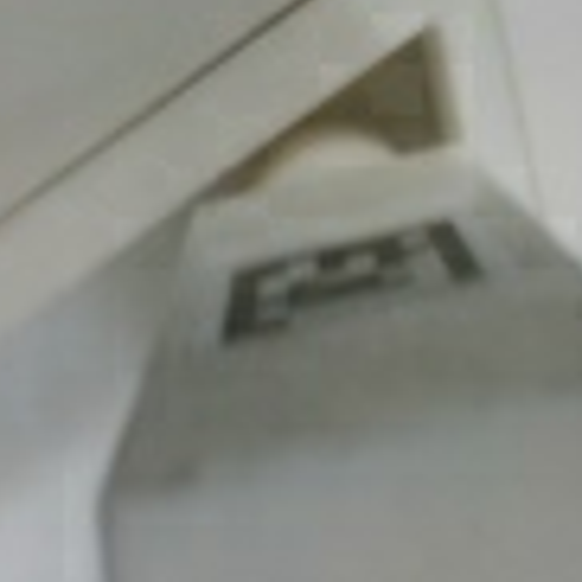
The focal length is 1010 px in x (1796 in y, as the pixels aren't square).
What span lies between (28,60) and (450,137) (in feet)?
0.160

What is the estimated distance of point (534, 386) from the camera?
62 millimetres

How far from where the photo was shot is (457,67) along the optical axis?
0.112 metres

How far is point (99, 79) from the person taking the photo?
0.116 m

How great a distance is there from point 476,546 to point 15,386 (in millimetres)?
100

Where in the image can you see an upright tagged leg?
(386,527)

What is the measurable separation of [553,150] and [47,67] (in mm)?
58

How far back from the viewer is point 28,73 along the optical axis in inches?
4.60

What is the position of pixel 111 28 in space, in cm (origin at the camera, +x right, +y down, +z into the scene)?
(-2.0, -1.7, 11.5)

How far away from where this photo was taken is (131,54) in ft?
0.379

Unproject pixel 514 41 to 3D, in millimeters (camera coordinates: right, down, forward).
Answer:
(25, -16, 112)

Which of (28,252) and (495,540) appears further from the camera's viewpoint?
(28,252)

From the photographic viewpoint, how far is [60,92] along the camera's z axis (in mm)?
117

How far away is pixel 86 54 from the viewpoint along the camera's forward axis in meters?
0.116

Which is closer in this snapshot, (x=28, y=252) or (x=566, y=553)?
(x=566, y=553)

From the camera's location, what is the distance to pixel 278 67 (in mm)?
114

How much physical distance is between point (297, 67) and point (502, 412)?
5.5cm
